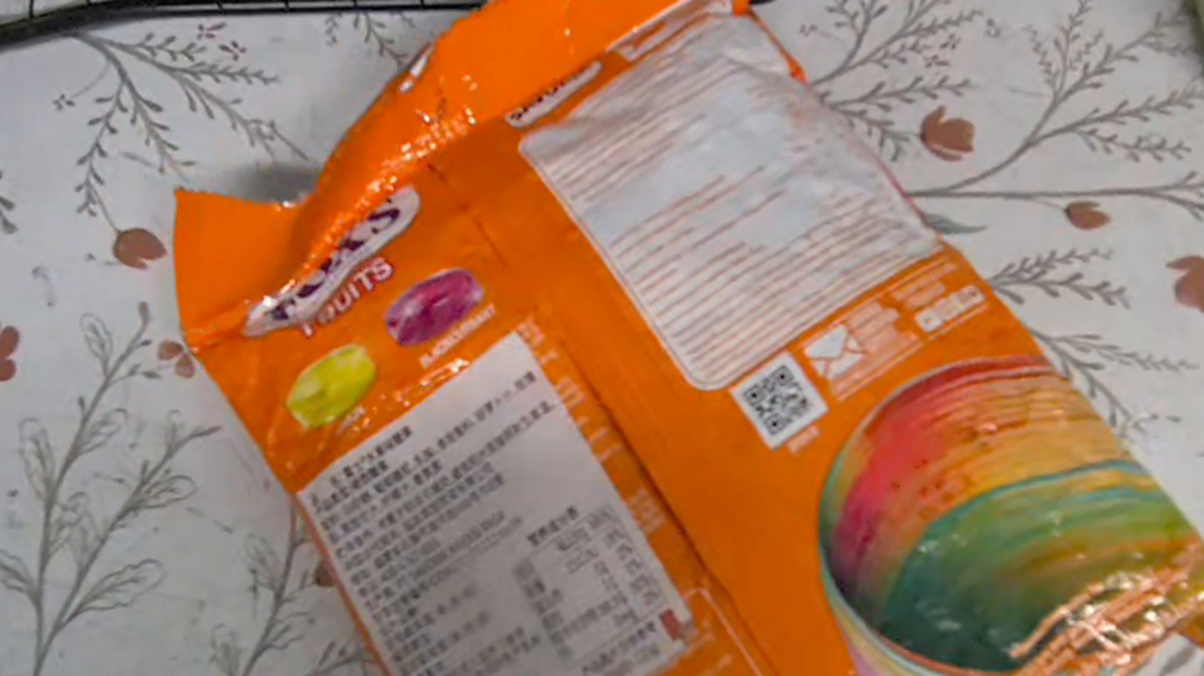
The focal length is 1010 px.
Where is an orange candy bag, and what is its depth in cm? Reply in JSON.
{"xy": [718, 501], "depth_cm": 16.7}
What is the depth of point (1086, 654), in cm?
16.0
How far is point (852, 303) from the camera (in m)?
0.173
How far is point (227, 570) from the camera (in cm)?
20.2
